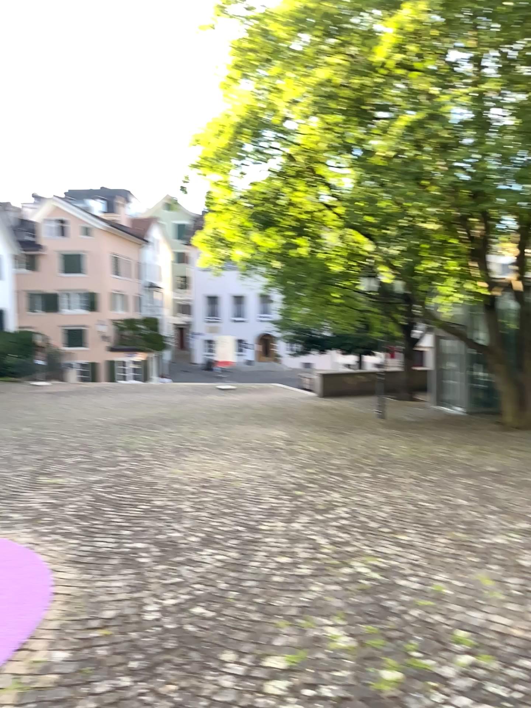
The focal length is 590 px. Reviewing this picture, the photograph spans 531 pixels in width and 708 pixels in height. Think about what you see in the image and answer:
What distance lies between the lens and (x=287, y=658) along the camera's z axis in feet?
8.17

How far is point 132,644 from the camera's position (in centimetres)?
267

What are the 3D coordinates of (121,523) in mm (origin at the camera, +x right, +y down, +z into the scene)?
(-1148, 1420, 4727)

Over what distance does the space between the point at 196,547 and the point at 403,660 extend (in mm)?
1873

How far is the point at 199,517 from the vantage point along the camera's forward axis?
15.6 feet

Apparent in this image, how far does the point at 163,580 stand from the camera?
342 cm

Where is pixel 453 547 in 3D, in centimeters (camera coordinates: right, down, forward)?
(123, 131, 381)

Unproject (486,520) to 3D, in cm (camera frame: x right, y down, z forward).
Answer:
(167, 131, 442)

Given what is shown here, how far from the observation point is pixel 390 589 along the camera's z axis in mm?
3172

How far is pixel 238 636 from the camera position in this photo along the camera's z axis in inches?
106

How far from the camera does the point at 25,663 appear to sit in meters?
2.54

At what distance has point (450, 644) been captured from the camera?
2564mm

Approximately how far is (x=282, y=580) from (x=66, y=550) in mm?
1639

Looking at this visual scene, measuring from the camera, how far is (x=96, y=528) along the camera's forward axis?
15.1ft
